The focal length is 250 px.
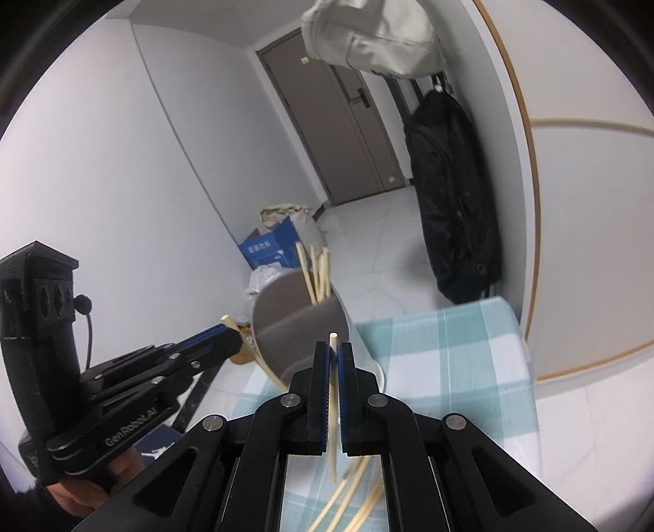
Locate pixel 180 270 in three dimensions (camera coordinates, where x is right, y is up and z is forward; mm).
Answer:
(-764, 66, 1080)

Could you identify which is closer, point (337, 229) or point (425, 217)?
point (425, 217)

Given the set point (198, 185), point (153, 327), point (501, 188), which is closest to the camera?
point (501, 188)

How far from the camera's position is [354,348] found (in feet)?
0.829

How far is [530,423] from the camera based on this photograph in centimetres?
17.9

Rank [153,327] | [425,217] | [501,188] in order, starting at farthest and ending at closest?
[153,327]
[425,217]
[501,188]

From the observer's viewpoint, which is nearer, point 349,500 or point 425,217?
point 349,500

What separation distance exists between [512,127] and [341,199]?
8.326ft

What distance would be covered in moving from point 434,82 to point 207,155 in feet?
4.674

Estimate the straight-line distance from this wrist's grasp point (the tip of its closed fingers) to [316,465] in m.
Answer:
0.225

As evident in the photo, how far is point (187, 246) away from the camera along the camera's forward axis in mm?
1135

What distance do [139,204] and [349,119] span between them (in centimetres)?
195.7

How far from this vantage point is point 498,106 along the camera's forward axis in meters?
0.200

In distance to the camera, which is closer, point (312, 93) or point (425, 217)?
point (425, 217)

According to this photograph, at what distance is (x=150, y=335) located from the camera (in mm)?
875

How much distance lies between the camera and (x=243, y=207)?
1.558m

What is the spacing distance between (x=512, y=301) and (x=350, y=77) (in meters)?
2.357

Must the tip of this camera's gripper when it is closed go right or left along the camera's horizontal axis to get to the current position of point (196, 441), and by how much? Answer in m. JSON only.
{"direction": "left", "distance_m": 0.041}

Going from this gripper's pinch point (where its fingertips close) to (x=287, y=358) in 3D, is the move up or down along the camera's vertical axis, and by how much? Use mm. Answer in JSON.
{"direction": "down", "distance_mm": 50}

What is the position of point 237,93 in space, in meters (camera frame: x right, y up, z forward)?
(-0.817, 1.599, 1.553)

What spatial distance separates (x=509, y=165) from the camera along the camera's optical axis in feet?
0.823

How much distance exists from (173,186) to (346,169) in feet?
5.772

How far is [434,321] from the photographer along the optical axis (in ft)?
1.214

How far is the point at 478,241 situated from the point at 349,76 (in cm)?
224.4

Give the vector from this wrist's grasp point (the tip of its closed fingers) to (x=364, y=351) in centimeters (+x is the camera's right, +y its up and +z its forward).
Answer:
(3.3, -4.2, 15.9)

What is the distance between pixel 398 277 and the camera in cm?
121.5

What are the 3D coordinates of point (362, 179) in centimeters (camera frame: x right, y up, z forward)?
(28.2, 106.8, 240.6)
